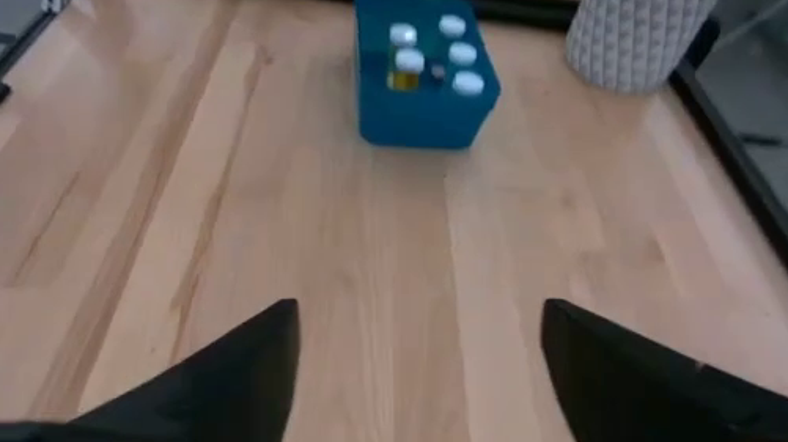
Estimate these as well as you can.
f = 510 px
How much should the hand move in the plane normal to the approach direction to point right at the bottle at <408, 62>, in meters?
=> right: 0.022 m, then up: 0.037 m
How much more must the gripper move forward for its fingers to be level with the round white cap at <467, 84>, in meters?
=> 0.370 m
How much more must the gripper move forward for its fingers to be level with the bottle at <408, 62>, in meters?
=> 0.388 m
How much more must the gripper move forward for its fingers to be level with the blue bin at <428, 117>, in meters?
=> 0.359 m
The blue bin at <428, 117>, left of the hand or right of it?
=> right
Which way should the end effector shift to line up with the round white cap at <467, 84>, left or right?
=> right
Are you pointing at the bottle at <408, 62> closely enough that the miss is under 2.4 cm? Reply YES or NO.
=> NO
